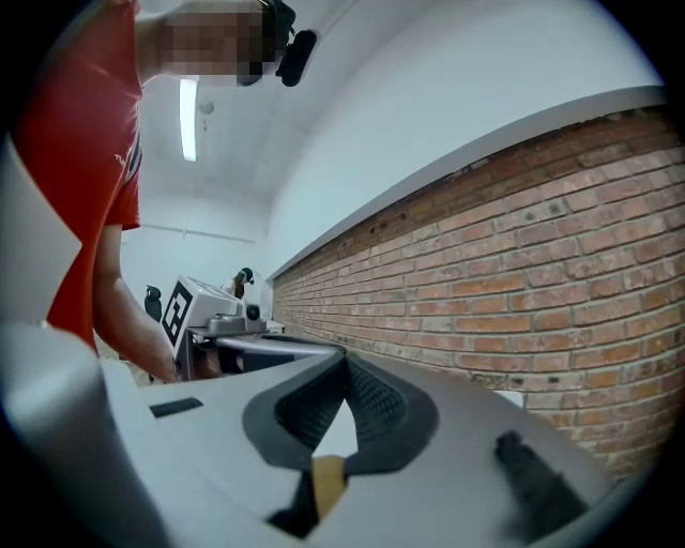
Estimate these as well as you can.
Question: I need to know which is nearer the camera, pixel (269, 221) or pixel (314, 170).
Answer: pixel (314, 170)

Question: Looking at this photo, would you say pixel (273, 285) is nearer to the camera than pixel (322, 127)? Return a boolean.
Answer: False

Question: Tell me if pixel (455, 192) is farther away than pixel (350, 279). Return a boolean.
Answer: False

Question: Estimate the distance from the camera to pixel (228, 180). Use metres.
Answer: 2.7

